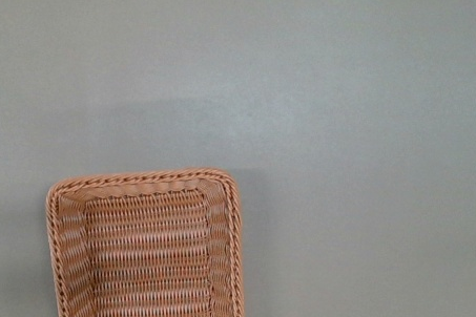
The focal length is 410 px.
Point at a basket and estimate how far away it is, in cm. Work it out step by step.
Pixel: (147, 258)
Edges: (57, 302), (242, 288)
Size in the image = √((242 − 57)² + (302 − 288)²) = 186 px
Real size ≈ 24.1 cm
Depth = focal length × real size / size in the image = 410 × 24.1 / 186 = 53.1 cm
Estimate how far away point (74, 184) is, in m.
0.514
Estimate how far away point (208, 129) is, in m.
0.558
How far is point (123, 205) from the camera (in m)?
0.566
